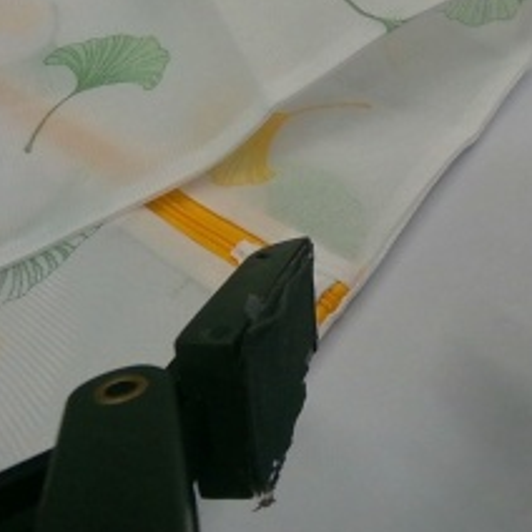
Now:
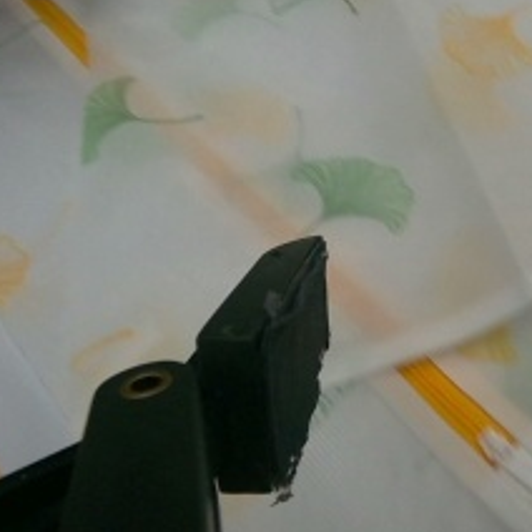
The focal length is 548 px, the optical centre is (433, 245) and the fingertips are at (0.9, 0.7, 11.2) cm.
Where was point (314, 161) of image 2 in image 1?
[69, 45]
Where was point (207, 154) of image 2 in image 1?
out of view
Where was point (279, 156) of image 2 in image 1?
[30, 47]
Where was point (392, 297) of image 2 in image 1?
[142, 144]
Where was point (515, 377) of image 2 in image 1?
[273, 194]
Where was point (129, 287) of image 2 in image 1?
out of view
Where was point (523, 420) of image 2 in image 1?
[279, 228]
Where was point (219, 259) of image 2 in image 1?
out of view
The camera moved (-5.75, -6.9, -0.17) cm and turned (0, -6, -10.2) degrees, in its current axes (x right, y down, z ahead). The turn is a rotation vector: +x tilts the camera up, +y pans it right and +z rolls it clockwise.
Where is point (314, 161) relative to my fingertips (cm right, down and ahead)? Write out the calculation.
Same point in image 1: (69, 45)
Lens distortion: small
Corrected for the turn = (69, 45) rotated by (0, 6, 10.2) degrees = (184, 3)
Parallax in y = 3 − 161 = -158 px
Pixels from centre = 3 − 245 = -242 px
Depth = (focal length × move down − pixels from centre × move ahead) / parallax = (548 × (-6.9) − (-242) × (-0.17)) / (-158) = (-3781.2 − 41.14) / (-158) = -3822.34 / (-158) = 24.2 cm
Right of the camera = (x − centre x) × depth / focal length = (314 − 433) × 24.2 / 548 = -5.3 cm
Down from the camera = (y − centre y) × depth / focal length = (161 − 245) × 24.2 / 548 = -3.7 cm
From the fingertips = (right, down, depth) − fingertips = (-5.3, -3.7, 24.2) − (0.9, 0.7, 11.2) = (-6.2, -4.4, 13.0) cm
Between the fingers? no
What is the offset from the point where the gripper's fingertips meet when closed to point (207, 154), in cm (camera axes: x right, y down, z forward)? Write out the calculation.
Same point in image 1: out of view, so can't triangulate
Estimated depth ≈ 24.2 cm
Right of the camera = (x − centre x) × depth / focal length = (207 − 433) × 24.2 / 548 = -10.0 cm
Down from the camera = (y − centre y) × depth / focal length = (154 − 245) × 24.2 / 548 = -4.0 cm
From the fingertips = (right, down, depth) − fingertips = (-10.0, -4.0, 24.2) − (0.9, 0.7, 11.2) = (-10.9, -4.7, 13.0) cm
Between the fingers? no
